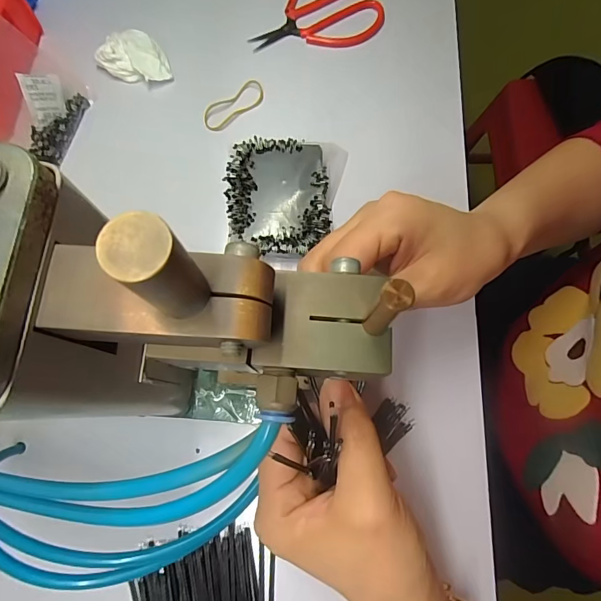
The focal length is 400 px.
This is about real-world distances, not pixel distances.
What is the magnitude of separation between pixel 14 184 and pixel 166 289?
43 mm

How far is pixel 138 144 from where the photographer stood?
350mm

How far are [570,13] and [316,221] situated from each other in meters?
0.554

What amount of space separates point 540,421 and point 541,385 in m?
0.036

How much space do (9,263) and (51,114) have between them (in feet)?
0.929

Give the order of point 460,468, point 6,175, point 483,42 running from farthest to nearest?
point 483,42 → point 460,468 → point 6,175

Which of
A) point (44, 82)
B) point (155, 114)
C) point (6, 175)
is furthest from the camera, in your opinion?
point (155, 114)

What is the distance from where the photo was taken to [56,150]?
307mm

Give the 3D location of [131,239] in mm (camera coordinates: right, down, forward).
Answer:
(-30, -11, 72)

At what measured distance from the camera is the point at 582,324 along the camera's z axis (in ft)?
1.135

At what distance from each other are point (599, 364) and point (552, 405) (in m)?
0.056

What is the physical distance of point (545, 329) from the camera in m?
0.378

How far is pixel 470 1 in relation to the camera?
0.511 m

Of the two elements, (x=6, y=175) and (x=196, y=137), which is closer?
(x=6, y=175)

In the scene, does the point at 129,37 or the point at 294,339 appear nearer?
the point at 294,339

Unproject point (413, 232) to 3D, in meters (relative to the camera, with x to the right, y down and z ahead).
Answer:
(0.054, -0.032, 0.192)

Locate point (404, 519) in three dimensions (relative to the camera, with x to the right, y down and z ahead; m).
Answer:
(0.043, 0.090, 0.169)

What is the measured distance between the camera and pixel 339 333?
119 millimetres

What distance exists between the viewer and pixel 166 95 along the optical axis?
1.097ft

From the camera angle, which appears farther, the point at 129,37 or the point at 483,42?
the point at 483,42

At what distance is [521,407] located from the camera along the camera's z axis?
356 millimetres

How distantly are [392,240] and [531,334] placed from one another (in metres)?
0.270

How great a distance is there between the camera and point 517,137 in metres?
0.870
